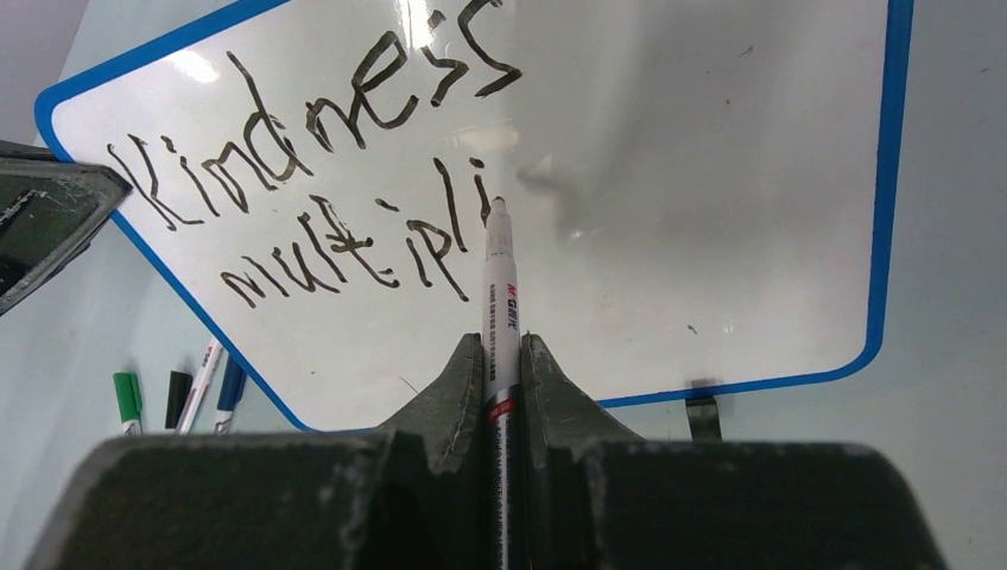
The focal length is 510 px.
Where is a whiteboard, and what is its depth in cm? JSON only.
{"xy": [676, 130], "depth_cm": 16.4}
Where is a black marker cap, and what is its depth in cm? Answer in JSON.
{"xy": [179, 385], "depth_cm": 37.0}
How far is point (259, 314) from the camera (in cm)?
24.2
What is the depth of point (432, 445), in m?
0.073
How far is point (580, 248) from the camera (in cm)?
19.6
